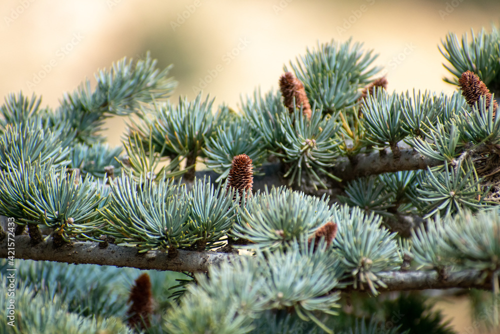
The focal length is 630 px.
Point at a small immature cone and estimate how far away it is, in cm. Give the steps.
Location: (140, 303)
Opposite edges: (140, 327), (143, 273)
Size in pixels = sqrt((143 - 140)^2 + (327 - 273)^2) = 54 px
Actual size ≈ 4.0 cm
Distance from the camera = focal length * actual size / size in pixels = 630 * 4.0 / 54 = 46.7 cm
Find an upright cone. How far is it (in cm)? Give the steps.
Location: (295, 93)
Opposite edges: (283, 74), (308, 118)
Size in pixels = sqrt((308 - 283)^2 + (118 - 74)^2) = 51 px
Actual size ≈ 4.0 cm
Distance from the camera = focal length * actual size / size in pixels = 630 * 4.0 / 51 = 49.4 cm
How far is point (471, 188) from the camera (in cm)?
40.2
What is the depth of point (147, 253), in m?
0.406
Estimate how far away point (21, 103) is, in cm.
56.5
